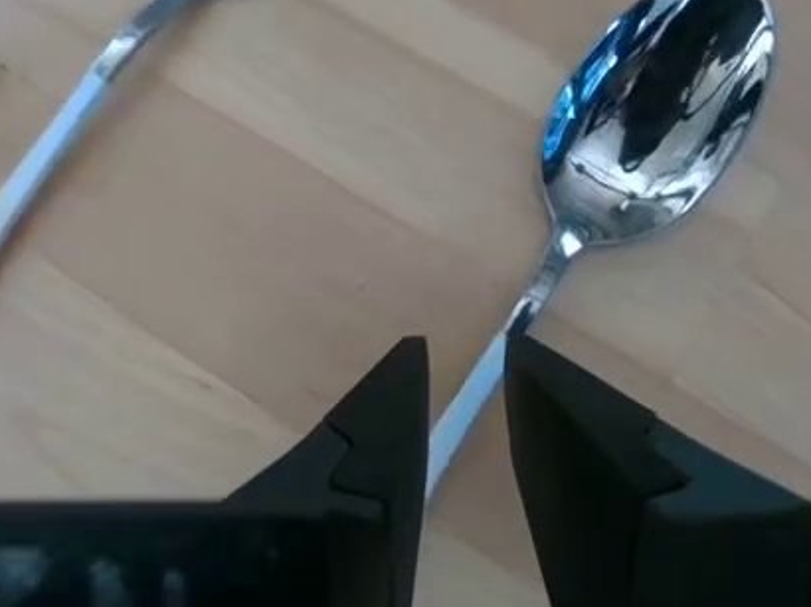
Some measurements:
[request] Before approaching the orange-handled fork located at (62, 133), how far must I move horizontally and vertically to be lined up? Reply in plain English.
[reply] That's 3.4 in left and 1.3 in up.
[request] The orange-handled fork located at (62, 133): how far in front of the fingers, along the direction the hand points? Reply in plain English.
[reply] Approx. 1.5 in.
